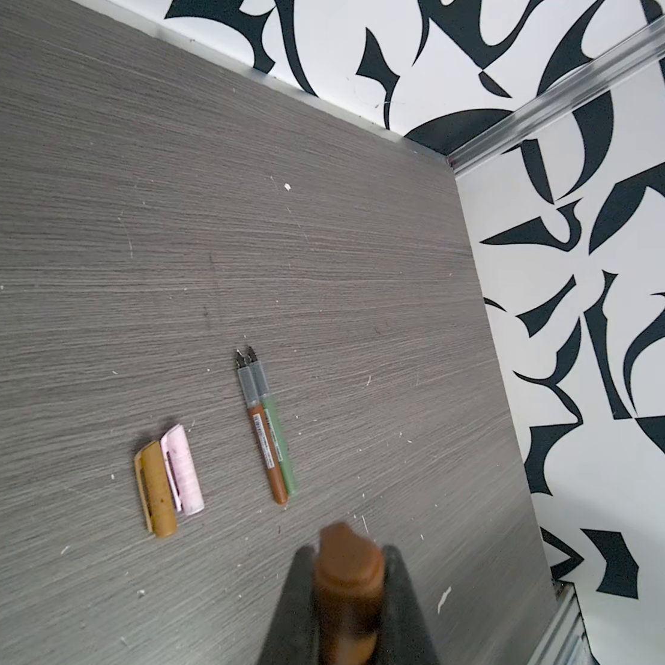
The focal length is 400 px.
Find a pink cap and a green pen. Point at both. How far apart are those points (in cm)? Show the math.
Pink cap: pixel (174, 443), depth ≈ 28.0 cm
Green pen: pixel (254, 364), depth ≈ 34.0 cm
Gap in the image plane ≈ 6.5 cm
Depth gap = 34.0 - 28.0 = 6.0 cm
Total distance = √(gap in the image plane² + depth gap²) = √(6.5² + 6.0²) = 8.8 cm
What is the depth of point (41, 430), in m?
0.239
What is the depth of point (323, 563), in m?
0.070
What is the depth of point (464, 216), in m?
0.774
